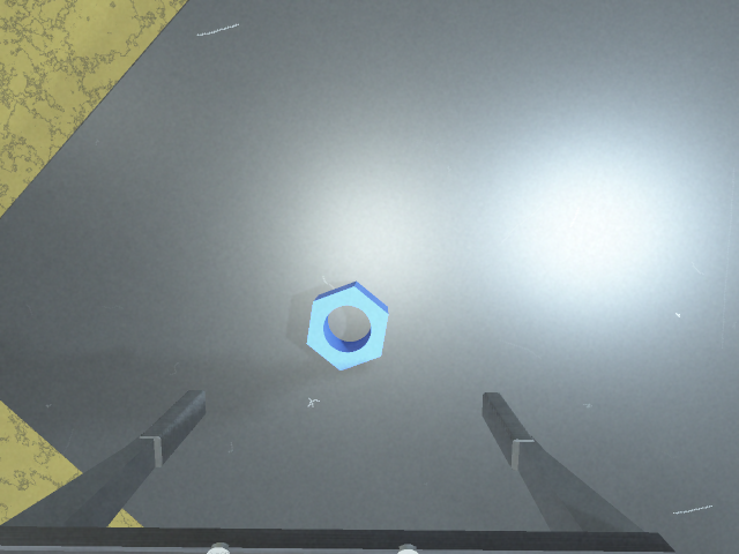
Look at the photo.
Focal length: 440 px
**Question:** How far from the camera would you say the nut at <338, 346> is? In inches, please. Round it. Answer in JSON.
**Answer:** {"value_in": 9}

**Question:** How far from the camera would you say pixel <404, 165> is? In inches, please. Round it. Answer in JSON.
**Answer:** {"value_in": 9}

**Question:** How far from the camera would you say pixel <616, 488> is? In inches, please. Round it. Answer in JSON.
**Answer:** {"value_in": 10}

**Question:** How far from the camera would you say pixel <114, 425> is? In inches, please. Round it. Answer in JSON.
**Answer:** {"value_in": 10}

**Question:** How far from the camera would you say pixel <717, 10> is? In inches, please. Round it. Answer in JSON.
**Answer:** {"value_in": 9}

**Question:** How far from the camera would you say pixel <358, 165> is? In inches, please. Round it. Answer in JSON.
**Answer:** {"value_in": 9}

